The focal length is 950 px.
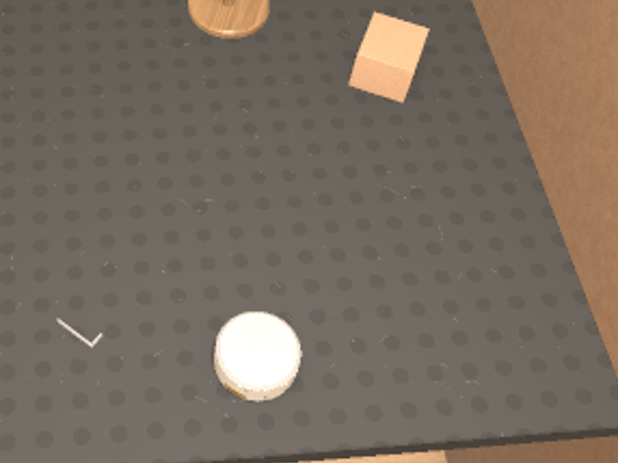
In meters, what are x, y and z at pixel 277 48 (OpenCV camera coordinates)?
(-0.040, -0.234, 1.212)

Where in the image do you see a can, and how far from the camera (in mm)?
(258, 355), 949 mm

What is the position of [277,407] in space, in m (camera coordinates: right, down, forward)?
(-0.033, 0.174, 0.962)

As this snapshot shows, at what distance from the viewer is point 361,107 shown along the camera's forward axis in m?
1.18

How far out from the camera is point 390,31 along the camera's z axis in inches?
46.20

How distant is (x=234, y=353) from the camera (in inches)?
37.25

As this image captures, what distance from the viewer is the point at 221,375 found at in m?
0.95

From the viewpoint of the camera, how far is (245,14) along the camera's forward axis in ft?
3.99

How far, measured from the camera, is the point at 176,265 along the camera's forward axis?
1.03m

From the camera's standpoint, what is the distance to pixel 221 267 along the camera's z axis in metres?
1.03

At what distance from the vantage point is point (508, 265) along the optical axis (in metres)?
1.09
